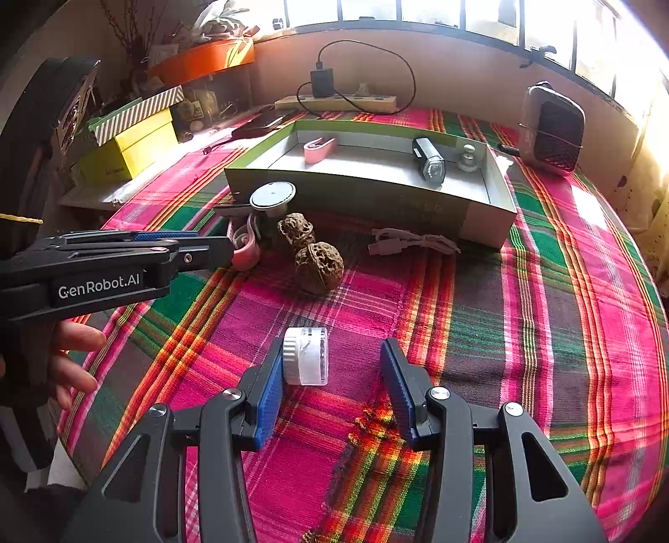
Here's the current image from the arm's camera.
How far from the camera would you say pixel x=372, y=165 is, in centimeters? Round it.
Depth: 25 centimeters.
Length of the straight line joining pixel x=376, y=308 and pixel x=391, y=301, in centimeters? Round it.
Just about 1 centimeter.
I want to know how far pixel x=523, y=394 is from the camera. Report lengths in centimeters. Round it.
That's 10 centimeters.
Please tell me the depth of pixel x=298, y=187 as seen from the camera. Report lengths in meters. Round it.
0.19 meters or so.
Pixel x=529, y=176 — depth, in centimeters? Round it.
Around 25 centimeters.
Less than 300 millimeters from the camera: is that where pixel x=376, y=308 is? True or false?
True
